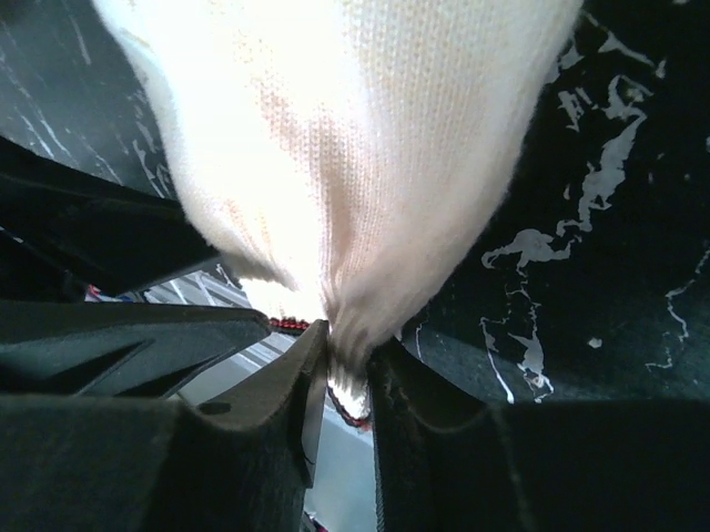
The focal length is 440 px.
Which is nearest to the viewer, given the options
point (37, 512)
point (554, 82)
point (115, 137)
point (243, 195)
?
point (37, 512)

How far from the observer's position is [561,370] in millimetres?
119

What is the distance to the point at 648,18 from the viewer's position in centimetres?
6.1

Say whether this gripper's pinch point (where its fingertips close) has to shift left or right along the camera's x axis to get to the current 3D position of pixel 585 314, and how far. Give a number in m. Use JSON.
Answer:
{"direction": "right", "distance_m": 0.057}

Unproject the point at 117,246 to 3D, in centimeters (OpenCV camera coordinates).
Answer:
(-8.8, -0.9, 16.0)

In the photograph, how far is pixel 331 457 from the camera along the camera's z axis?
0.321 metres

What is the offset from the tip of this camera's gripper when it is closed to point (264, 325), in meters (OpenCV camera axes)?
(-0.028, -0.002, -0.005)

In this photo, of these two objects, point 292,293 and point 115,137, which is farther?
point 115,137

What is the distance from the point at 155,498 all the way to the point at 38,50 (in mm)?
240

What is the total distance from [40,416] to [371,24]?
7.1 cm

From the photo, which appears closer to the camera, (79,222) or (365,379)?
(365,379)

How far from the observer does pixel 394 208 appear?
0.097 m

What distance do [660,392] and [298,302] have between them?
0.341ft

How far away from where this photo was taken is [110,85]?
17.4 cm

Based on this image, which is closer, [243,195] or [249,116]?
[249,116]

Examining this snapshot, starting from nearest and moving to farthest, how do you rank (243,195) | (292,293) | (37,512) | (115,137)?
1. (37,512)
2. (243,195)
3. (292,293)
4. (115,137)

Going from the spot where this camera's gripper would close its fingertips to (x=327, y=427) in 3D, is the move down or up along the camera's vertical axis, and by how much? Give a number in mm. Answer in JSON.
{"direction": "down", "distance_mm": 82}

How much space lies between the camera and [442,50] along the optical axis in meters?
0.071

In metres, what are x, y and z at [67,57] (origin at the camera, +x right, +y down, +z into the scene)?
(-0.122, -0.090, 0.181)

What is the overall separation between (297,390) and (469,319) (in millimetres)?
64

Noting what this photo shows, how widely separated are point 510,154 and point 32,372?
0.140 meters

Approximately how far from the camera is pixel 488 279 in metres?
0.114

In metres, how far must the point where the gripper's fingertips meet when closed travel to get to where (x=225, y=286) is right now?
0.119

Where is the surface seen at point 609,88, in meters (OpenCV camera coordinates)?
(0.041, -0.029, 0.069)

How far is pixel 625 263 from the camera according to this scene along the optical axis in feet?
0.286

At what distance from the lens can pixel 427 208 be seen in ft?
0.306

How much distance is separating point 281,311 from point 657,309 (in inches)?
4.47
